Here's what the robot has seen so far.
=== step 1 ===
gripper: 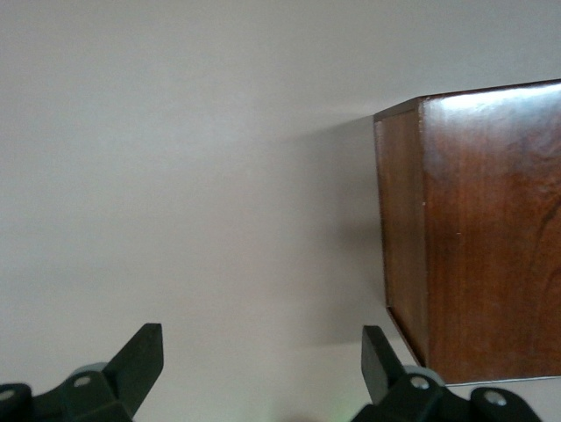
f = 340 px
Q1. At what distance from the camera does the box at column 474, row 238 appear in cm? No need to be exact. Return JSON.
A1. {"result_cm": 38}

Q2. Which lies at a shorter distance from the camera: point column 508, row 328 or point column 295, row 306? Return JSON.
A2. {"result": "point column 508, row 328"}

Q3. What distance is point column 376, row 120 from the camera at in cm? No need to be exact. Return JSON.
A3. {"result_cm": 55}

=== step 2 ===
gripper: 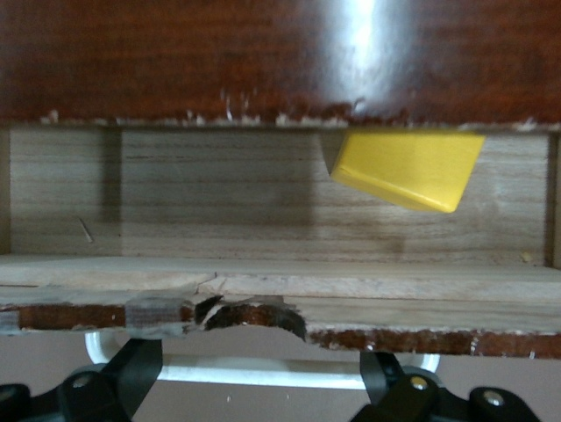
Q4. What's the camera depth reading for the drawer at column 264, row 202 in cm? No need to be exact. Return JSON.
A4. {"result_cm": 18}

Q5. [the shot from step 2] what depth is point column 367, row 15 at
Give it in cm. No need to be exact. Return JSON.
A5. {"result_cm": 10}

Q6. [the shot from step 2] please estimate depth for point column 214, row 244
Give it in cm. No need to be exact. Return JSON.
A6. {"result_cm": 18}

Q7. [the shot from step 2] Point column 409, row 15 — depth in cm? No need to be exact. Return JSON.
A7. {"result_cm": 10}

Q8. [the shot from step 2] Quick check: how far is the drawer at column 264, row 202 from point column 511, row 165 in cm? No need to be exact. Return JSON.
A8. {"result_cm": 13}

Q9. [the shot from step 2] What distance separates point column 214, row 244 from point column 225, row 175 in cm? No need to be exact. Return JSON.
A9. {"result_cm": 4}

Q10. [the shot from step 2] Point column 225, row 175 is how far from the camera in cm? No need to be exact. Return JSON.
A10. {"result_cm": 18}

